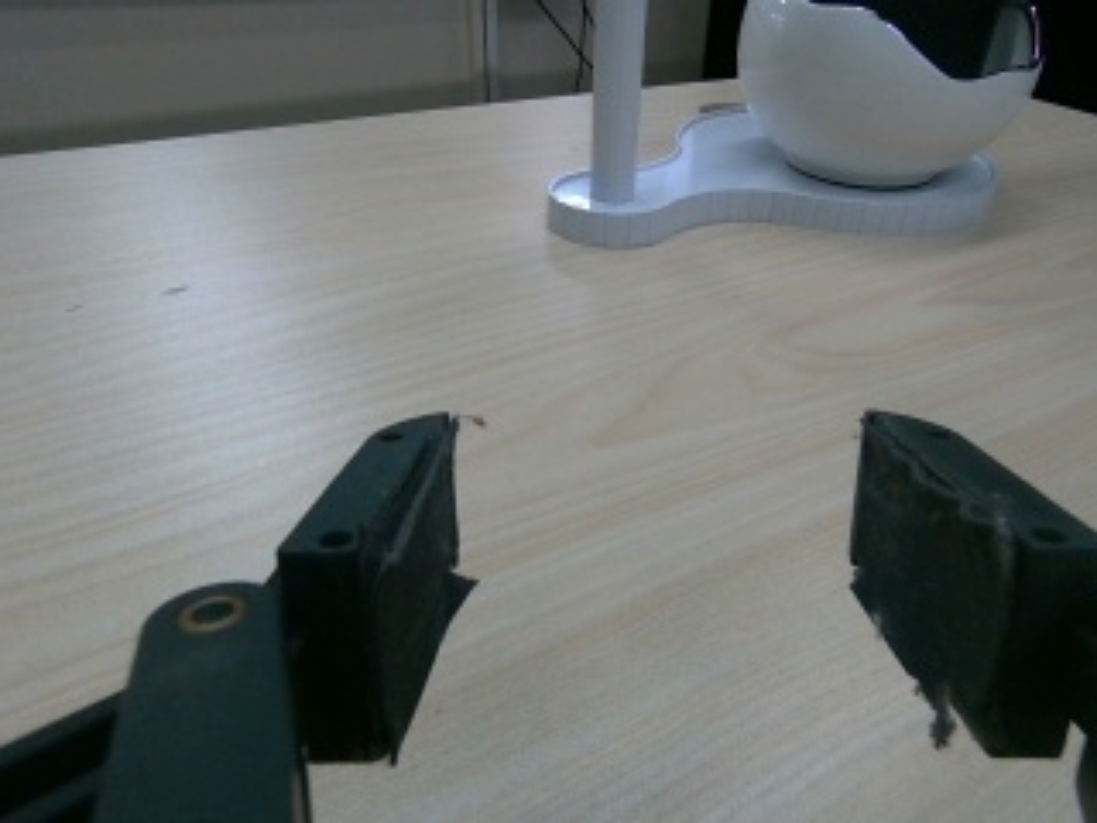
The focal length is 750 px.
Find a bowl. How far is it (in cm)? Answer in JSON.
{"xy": [869, 118], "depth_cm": 31.6}
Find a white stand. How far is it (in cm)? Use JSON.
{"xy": [728, 180], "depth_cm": 35.5}
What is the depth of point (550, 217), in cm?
33.3
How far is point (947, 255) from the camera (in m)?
0.331
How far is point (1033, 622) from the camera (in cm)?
6.9
